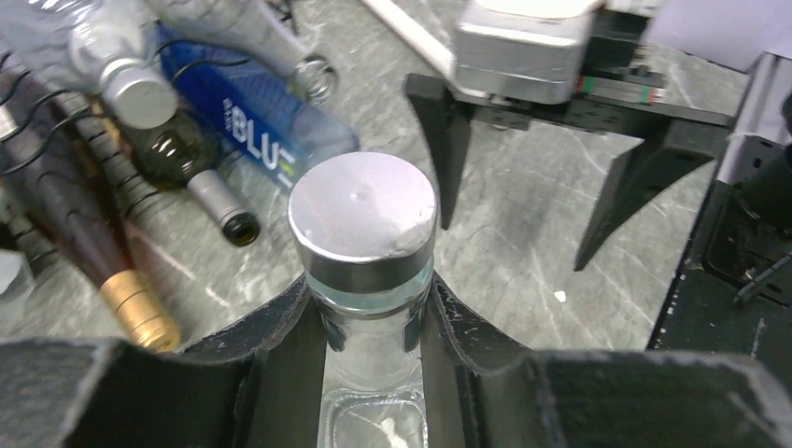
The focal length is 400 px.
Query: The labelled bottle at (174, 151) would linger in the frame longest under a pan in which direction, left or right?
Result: Left.
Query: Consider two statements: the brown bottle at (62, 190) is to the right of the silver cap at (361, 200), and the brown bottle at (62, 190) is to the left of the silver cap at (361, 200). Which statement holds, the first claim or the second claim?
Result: The second claim.
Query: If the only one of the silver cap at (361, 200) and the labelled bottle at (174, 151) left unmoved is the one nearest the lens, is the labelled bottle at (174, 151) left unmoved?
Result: No.
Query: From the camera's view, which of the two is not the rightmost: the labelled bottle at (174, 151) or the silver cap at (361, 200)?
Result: The labelled bottle.
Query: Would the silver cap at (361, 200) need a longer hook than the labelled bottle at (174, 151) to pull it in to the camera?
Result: No.
